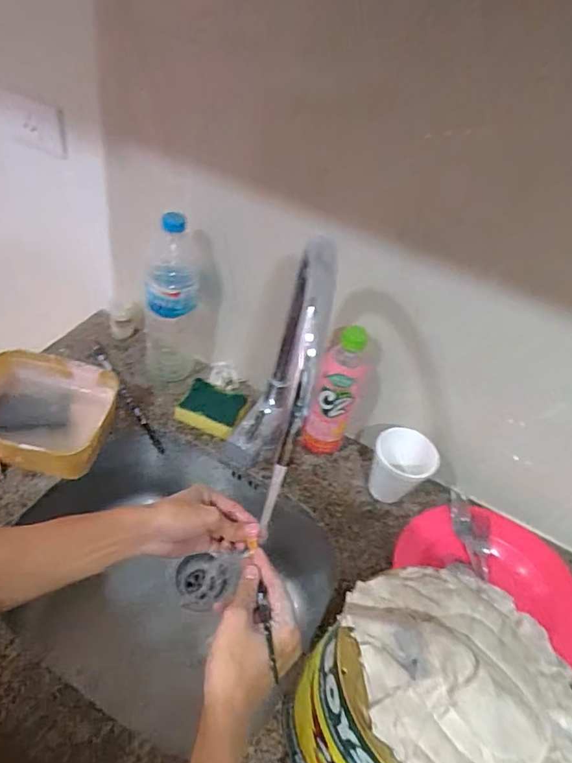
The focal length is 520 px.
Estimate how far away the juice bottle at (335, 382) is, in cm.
69.4
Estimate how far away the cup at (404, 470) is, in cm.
69.3
